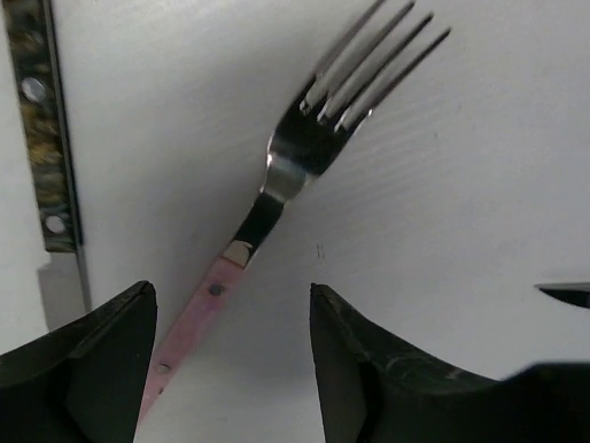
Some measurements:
the pink-handled fork at (331, 124) sideways distance from gripper = 0.033 meters to the right.
the pink-handled fork at (331, 124) forward separation from the fingertips along the gripper's pointing direction = 0.045 meters.
